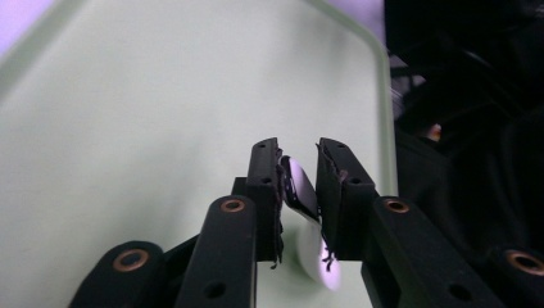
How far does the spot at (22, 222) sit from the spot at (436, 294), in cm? Approx. 15.9 cm.
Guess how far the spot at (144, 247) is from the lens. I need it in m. Approx. 0.059 m.
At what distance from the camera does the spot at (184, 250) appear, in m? Approx. 0.067 m.
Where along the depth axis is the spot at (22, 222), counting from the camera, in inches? Approx. 4.8 in.
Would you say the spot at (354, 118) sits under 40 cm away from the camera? Yes.
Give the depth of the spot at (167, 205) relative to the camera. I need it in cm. Approx. 15.5 cm.
